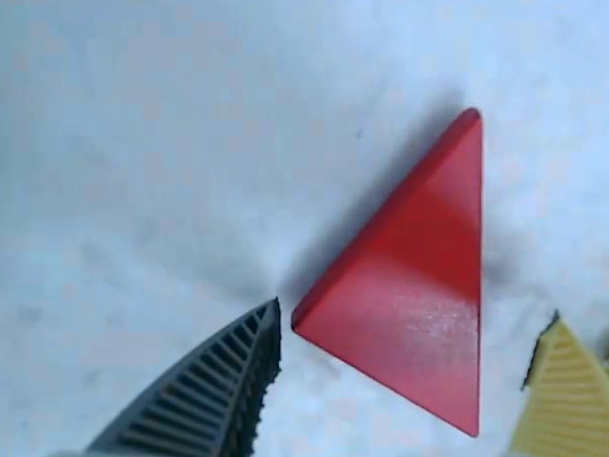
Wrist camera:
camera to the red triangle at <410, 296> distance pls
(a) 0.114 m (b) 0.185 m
(a) 0.114 m
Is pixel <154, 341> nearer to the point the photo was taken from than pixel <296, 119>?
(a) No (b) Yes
(a) No
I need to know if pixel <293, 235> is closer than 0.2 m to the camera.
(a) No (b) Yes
(b) Yes
